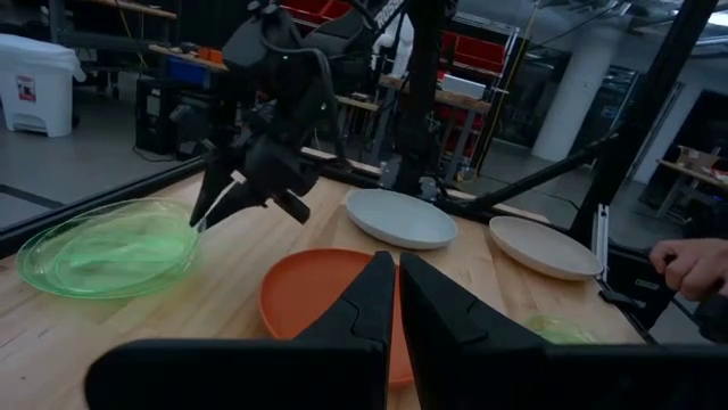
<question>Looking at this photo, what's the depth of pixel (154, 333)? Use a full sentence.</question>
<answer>Pixel (154, 333) sits 31.7 centimeters from the camera.</answer>
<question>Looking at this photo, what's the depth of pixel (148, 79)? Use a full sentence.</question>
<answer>Pixel (148, 79) sits 263.6 centimeters from the camera.</answer>
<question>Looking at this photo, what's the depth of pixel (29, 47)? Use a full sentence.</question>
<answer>Pixel (29, 47) sits 244.8 centimeters from the camera.</answer>
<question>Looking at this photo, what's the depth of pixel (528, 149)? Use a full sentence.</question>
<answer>Pixel (528, 149) sits 502.5 centimeters from the camera.</answer>
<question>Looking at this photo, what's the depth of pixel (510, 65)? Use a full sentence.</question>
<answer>Pixel (510, 65) sits 350.6 centimeters from the camera.</answer>
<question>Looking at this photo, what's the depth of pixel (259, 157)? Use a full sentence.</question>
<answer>Pixel (259, 157) sits 37.2 centimeters from the camera.</answer>
